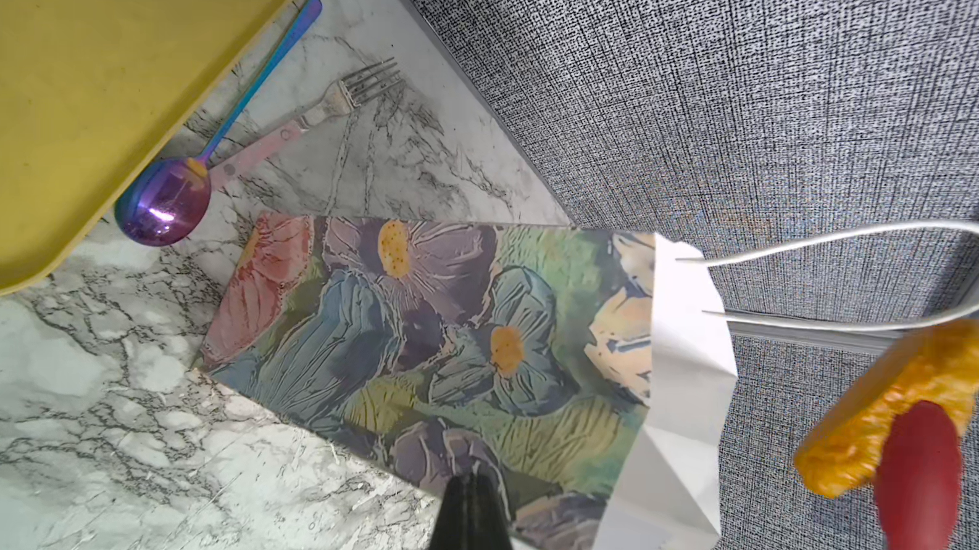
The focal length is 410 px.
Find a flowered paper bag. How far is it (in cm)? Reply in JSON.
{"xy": [524, 354], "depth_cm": 13.9}
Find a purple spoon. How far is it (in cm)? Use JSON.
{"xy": [162, 203], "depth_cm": 23.8}
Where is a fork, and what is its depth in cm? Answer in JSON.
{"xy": [372, 79], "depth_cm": 36.2}
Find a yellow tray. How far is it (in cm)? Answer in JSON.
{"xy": [60, 10], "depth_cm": 21.1}
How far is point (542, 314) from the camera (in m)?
0.14
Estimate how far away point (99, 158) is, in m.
0.23
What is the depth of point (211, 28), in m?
0.26
